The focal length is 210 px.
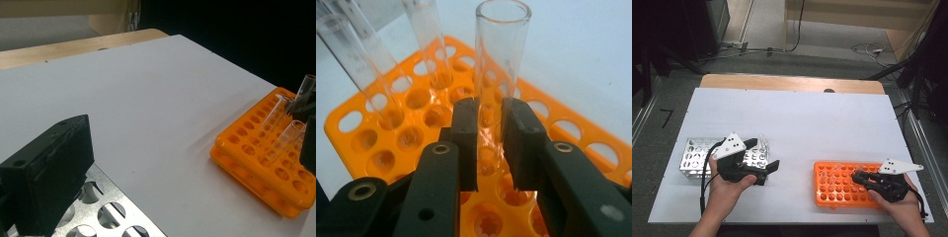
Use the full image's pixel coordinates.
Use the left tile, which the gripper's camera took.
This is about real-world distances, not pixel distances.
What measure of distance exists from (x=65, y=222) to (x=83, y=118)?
141 millimetres

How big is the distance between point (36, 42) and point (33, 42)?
14 mm

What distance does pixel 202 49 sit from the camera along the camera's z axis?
0.60 meters

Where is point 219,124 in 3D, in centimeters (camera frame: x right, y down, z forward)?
(10.6, 1.1, 35.9)

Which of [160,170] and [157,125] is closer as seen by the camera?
[160,170]

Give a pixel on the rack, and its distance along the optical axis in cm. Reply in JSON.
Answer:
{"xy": [255, 163], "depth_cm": 23.9}

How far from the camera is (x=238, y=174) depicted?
0.26 meters

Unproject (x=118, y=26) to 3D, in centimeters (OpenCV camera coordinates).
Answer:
(-33.5, -80.5, 188.2)

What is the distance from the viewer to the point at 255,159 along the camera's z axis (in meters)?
0.24

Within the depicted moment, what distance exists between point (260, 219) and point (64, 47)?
50.7 cm

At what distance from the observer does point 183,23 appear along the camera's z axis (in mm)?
1415

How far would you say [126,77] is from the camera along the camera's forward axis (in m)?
0.42

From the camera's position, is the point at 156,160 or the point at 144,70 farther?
the point at 144,70

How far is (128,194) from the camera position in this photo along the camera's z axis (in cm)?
23.9

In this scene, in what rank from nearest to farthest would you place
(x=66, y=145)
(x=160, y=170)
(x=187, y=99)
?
(x=66, y=145)
(x=160, y=170)
(x=187, y=99)

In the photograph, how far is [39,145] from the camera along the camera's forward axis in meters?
0.07

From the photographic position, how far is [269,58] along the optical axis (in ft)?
3.45

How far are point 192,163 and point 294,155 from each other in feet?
0.44
